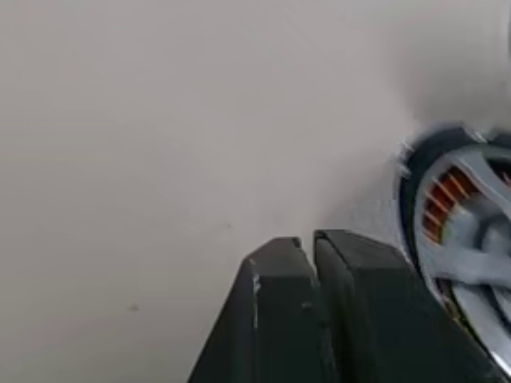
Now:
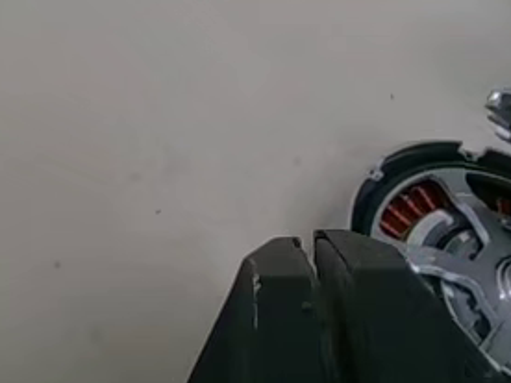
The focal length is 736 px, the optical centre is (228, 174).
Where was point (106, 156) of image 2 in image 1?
[236, 206]
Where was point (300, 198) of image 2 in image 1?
hidden
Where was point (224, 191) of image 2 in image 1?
hidden
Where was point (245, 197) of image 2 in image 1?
hidden
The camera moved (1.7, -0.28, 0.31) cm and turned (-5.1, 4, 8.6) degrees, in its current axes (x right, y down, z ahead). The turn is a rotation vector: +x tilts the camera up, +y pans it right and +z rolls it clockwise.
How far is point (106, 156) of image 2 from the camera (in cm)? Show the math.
In image 1: (236, 206)
Lens distortion: small
With the camera's turn undone = (236, 206) rotated by (5.1, -4, -8.6) degrees = (185, 143)
Shift in x = 185 - 106 = 79 px
Pixels from centre = 185 - 228 = -43 px
Depth = (focal length * move right - pixels from centre * move ahead) / shift = (736 * 1.7 - (-43) * 0.31) / 79 = (1251.2 - (-13.33)) / 79 = 1264.53 / 79 = 16.0 cm
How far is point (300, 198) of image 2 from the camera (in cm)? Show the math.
In image 1: hidden, so can't triangulate
Depth: about 17.4 cm
